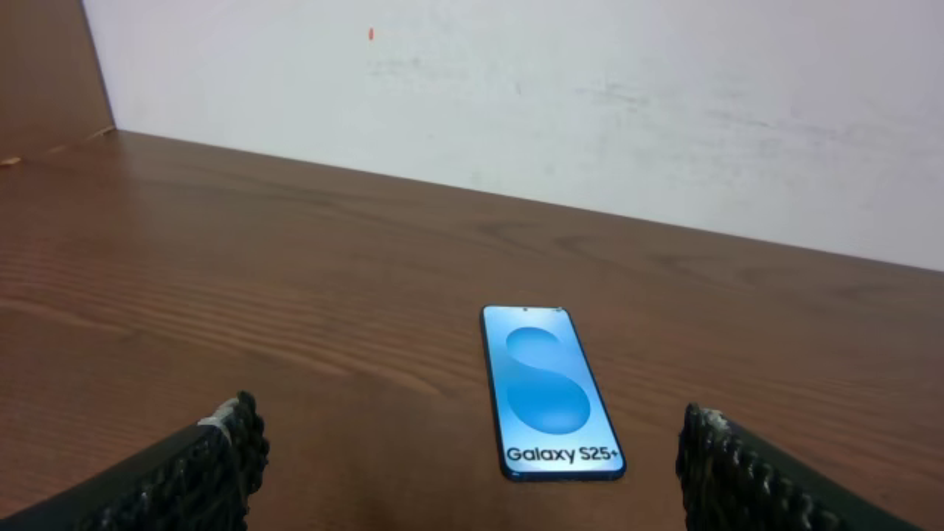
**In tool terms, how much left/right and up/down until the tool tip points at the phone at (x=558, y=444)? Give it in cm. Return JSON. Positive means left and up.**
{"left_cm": -5.0, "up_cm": -15.1}

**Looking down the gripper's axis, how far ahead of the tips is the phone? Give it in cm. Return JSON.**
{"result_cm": 14.1}

